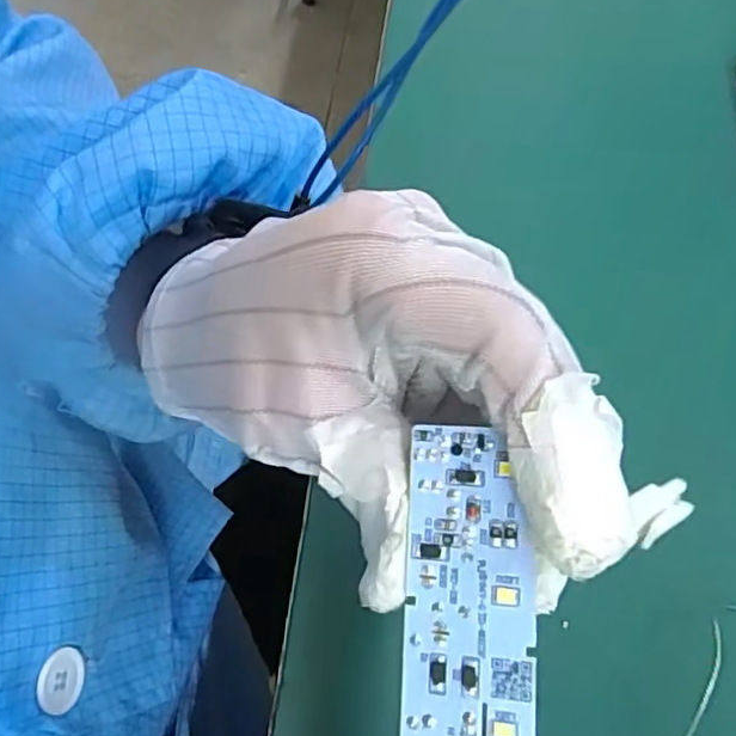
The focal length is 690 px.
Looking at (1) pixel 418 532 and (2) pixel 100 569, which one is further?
(2) pixel 100 569

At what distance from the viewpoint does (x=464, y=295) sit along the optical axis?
131 millimetres

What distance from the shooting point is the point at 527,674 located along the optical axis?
13.0 cm

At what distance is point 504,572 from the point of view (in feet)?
0.438

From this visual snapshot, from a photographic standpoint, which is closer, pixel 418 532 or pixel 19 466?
pixel 418 532

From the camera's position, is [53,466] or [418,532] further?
[53,466]

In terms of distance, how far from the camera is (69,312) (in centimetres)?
19.2

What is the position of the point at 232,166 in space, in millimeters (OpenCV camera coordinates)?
(-41, -58, 197)

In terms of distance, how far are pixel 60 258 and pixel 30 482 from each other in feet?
0.230

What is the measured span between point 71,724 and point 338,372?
15.2 cm

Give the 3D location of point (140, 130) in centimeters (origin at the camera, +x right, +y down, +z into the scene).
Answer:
(-6.2, -6.3, 17.9)

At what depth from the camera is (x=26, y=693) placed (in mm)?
189

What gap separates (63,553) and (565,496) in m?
0.161

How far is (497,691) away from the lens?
129 millimetres

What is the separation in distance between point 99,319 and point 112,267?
0.017 m

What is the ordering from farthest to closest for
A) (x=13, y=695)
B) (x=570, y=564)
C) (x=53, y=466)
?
(x=53, y=466)
(x=13, y=695)
(x=570, y=564)

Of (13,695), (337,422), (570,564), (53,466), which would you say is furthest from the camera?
(53,466)

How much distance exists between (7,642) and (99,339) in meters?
0.093

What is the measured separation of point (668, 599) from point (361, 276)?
0.600ft

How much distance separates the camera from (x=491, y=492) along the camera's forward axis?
0.449ft

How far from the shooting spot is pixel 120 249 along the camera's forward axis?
0.621 feet

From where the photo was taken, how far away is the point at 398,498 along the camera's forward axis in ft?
0.453

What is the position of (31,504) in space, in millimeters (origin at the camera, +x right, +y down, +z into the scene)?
(-105, 42, 198)
